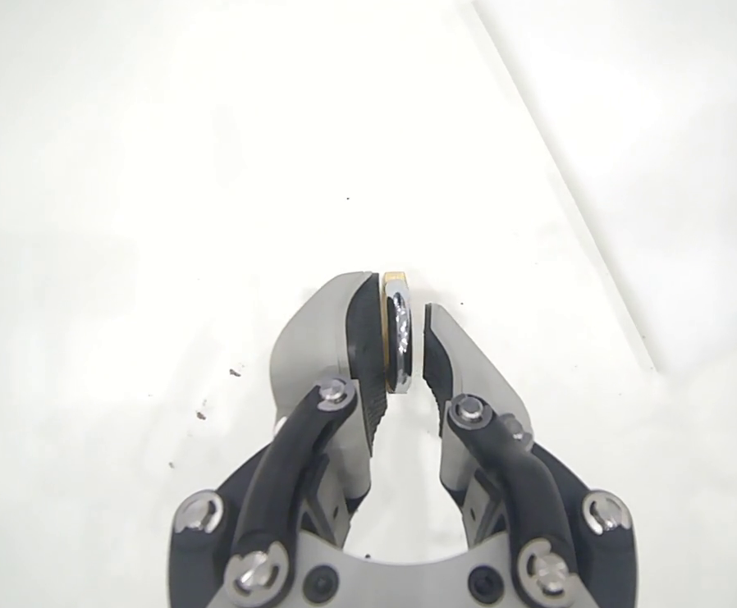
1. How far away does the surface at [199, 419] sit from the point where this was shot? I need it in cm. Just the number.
17.4
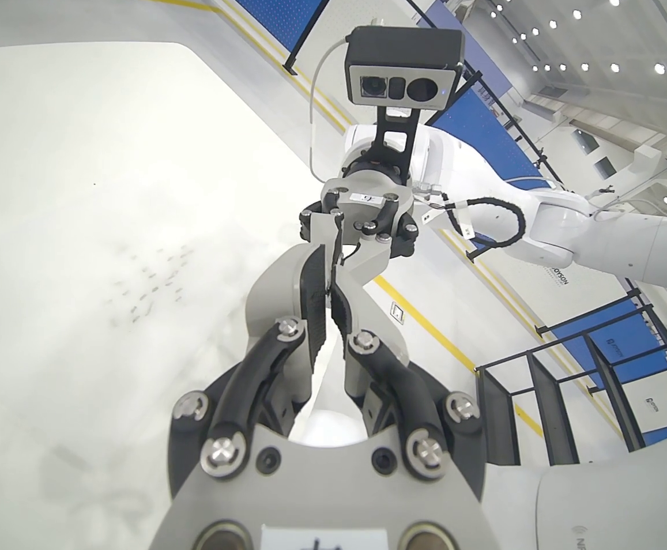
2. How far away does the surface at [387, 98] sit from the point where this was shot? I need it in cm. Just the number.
16.8
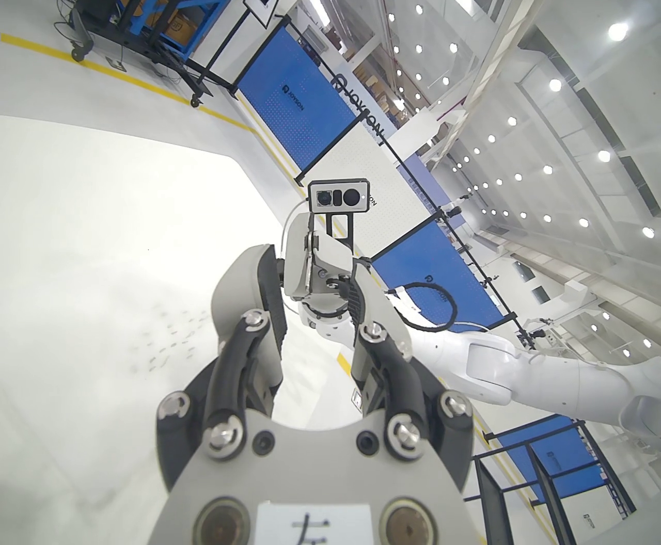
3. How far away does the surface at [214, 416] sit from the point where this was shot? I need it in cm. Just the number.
6.3
